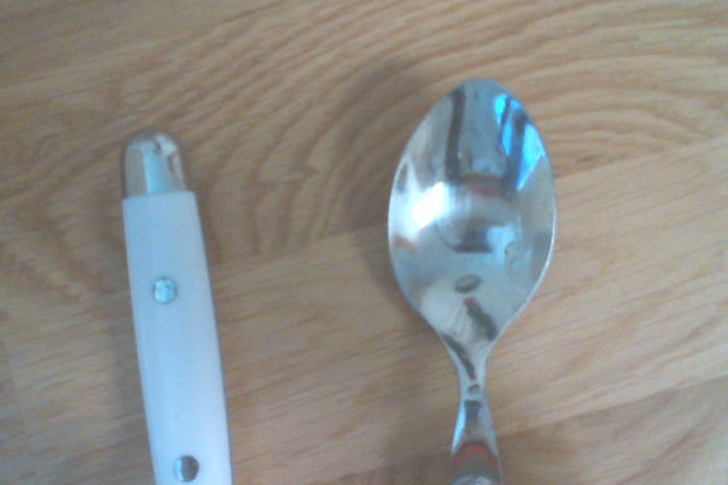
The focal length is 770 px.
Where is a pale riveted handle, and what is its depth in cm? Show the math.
Position in the image: (174, 361)
Edges: (137, 355), (219, 345)
Size in the image = √((219 - 137)² + (355 - 345)²) = 83 px
True size ≈ 1.6 cm
Distance = focal length · true size / size in the image = 770 · 1.6 / 83 = 14.8 cm
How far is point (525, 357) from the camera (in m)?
0.168
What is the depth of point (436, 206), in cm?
15.3
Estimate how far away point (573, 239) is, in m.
0.170
